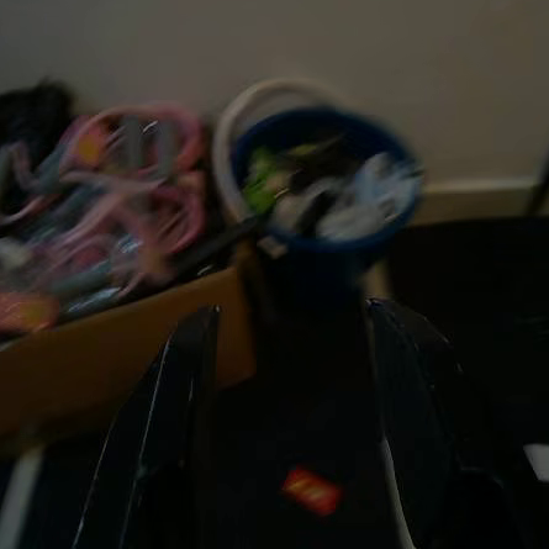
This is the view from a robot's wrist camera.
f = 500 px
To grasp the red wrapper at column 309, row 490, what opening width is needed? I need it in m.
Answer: I'd estimate 0.049m.
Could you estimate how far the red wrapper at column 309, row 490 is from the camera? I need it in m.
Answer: Close to 0.773m.
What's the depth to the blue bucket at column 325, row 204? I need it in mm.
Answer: The blue bucket at column 325, row 204 sits about 778mm away.
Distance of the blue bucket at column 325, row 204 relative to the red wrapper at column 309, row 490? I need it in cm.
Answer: 44.5cm or so.
